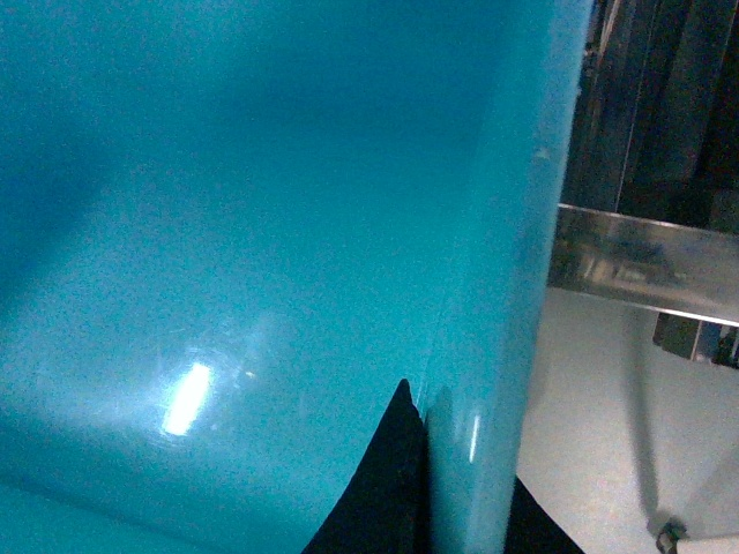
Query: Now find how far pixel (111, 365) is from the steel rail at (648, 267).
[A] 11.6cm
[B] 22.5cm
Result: [B]
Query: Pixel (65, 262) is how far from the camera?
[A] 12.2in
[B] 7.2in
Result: [B]
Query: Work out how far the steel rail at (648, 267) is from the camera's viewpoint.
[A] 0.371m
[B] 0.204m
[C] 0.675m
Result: [B]
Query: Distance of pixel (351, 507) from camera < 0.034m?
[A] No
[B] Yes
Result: [A]
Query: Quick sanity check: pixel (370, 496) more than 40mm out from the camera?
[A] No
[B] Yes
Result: [B]
